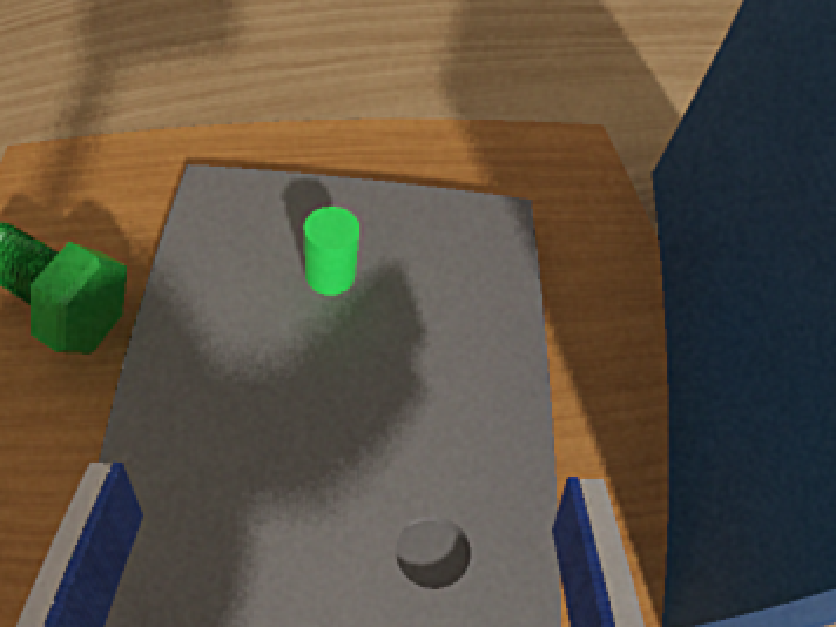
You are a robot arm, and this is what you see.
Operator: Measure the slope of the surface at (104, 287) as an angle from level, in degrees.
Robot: 90°
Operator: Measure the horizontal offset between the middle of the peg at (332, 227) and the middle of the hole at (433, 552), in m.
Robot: 0.09 meters
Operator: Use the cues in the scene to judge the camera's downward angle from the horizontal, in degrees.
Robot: 57°
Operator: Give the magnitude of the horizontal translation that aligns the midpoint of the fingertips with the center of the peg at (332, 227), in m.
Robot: 0.09 meters
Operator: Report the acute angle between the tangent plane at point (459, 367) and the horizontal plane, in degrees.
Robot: 0°
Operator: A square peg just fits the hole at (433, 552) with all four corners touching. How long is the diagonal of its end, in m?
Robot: 0.02 meters
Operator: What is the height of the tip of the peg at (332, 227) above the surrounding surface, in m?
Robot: 0.02 meters
